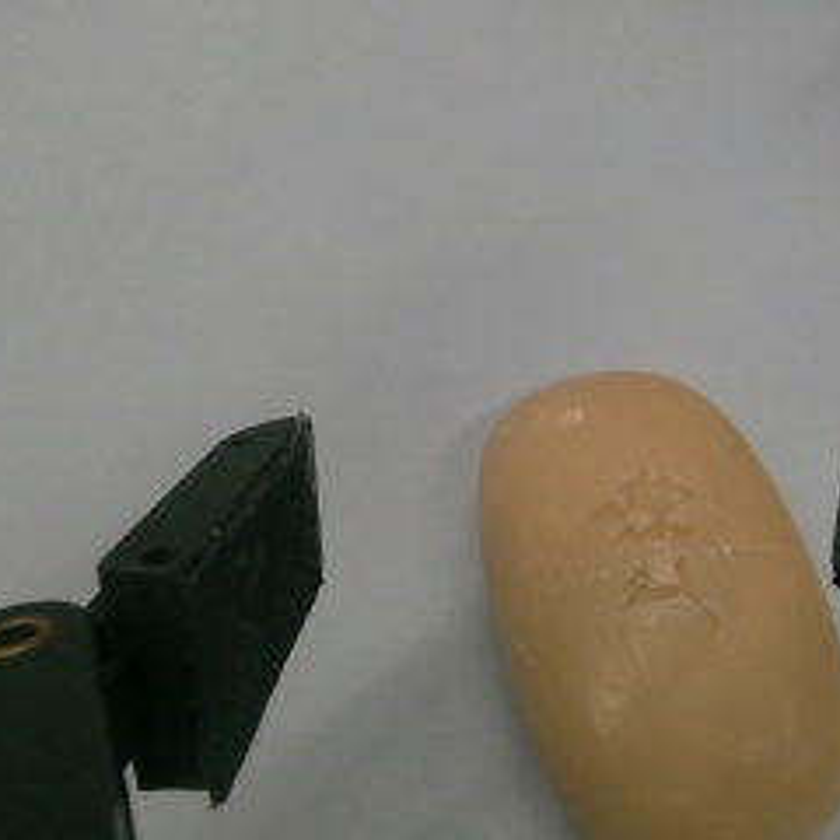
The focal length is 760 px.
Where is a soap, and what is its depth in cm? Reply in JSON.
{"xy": [666, 593], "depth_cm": 12.8}
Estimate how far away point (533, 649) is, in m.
0.129
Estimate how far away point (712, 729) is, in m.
0.118
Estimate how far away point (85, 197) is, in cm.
22.0
